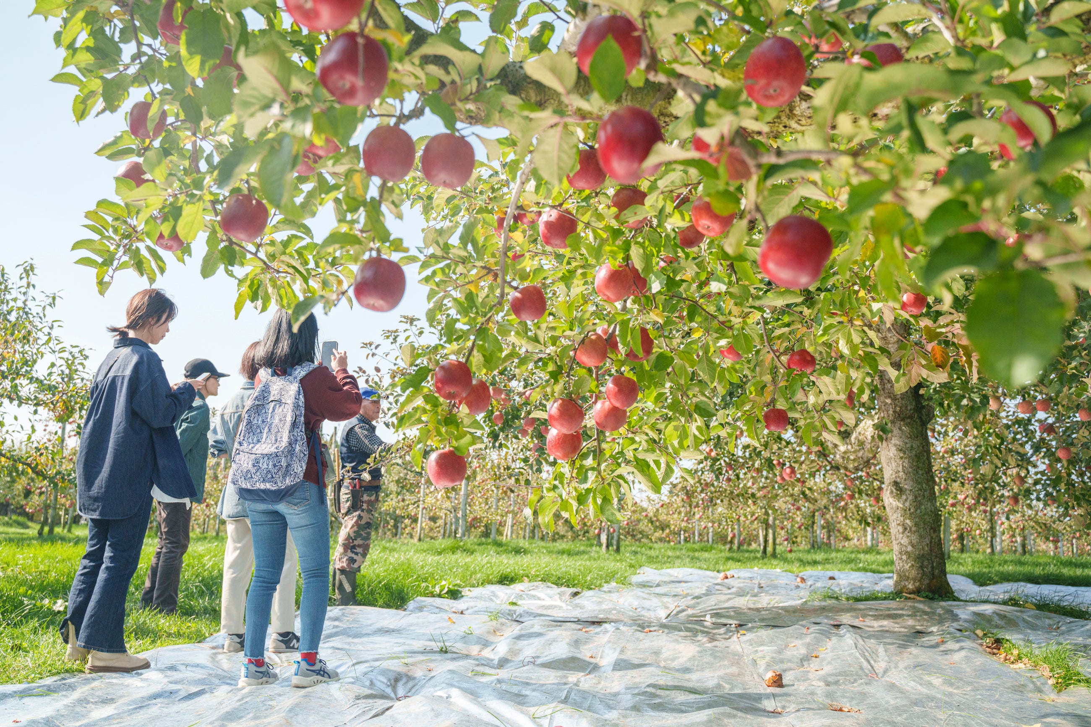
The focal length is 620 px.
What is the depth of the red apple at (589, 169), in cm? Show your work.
Opposite edges: (586, 149), (586, 189)
Actual size ~ 9.7 cm
Size in the image = 189 - 149 = 40 px
Distance = focal length * actual size / size in the image = 620 * 9.7 / 40 = 150.3 cm
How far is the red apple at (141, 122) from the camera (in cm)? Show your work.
Opposite edges: (128, 119), (166, 119)
Actual size ~ 9.6 cm
Size in the image = 166 - 128 = 38 px
Distance = focal length * actual size / size in the image = 620 * 9.6 / 38 = 156.6 cm
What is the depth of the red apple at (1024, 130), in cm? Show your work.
Opposite edges: (999, 149), (1054, 115)
Actual size ~ 9.8 cm
Size in the image = sqrt((1054 - 999)**2 + (149 - 115)**2) = 65 px
Distance = focal length * actual size / size in the image = 620 * 9.8 / 65 = 93.5 cm
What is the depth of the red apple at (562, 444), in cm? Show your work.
Opposite edges: (546, 444), (582, 444)
Actual size ~ 12.0 cm
Size in the image = 582 - 546 = 36 px
Distance = focal length * actual size / size in the image = 620 * 12.0 / 36 = 206.7 cm
